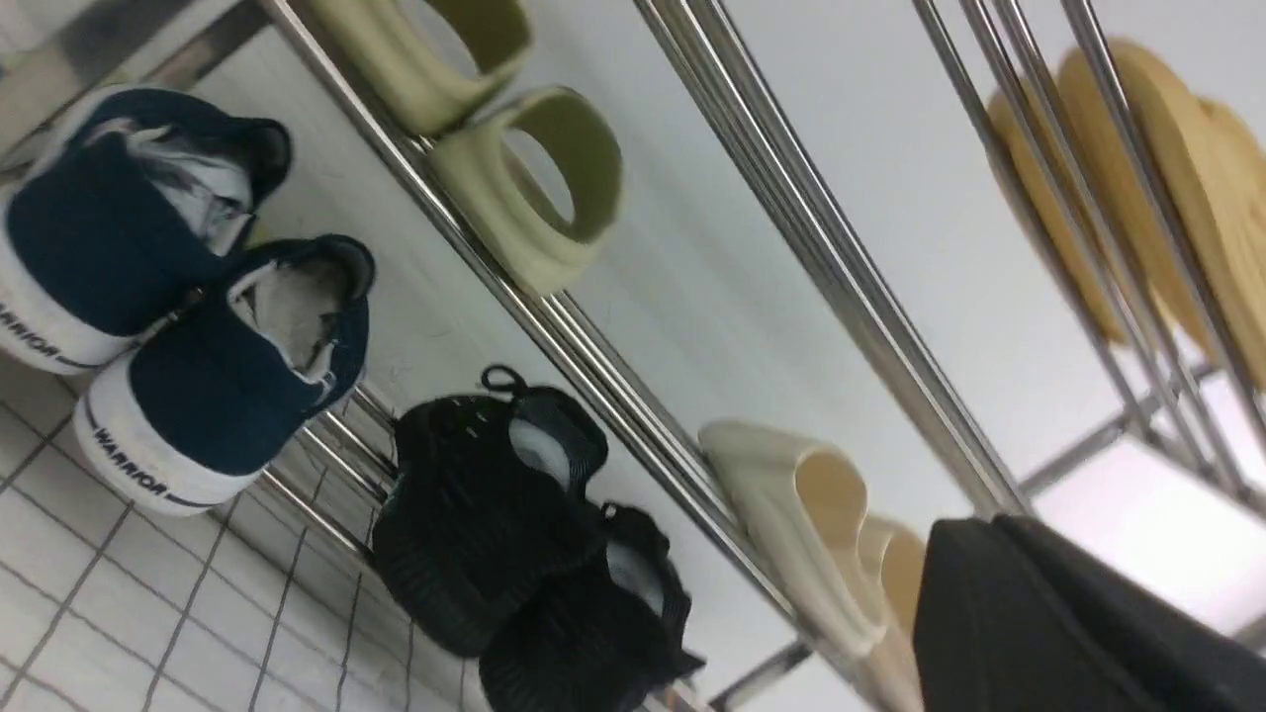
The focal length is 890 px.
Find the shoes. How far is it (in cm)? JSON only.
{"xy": [199, 396], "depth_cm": 32.8}
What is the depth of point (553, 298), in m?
0.403
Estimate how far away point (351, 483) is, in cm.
58.7
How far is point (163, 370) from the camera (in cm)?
32.8
